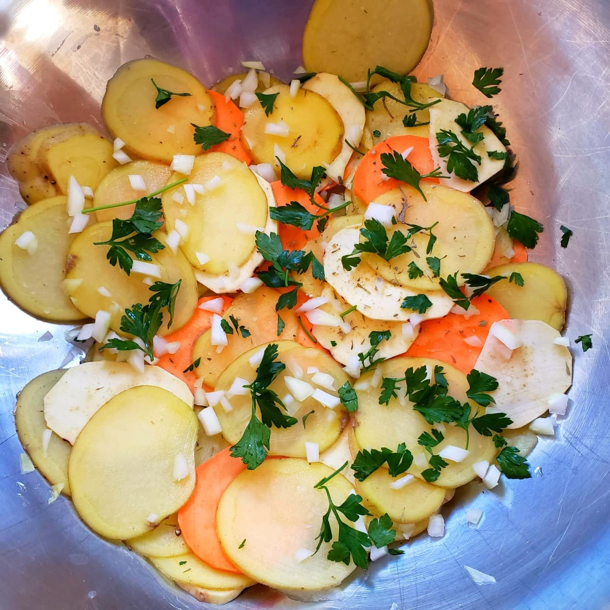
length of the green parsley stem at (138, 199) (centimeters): 4.5
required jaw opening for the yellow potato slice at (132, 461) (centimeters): 5.1
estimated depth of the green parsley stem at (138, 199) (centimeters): 35.2
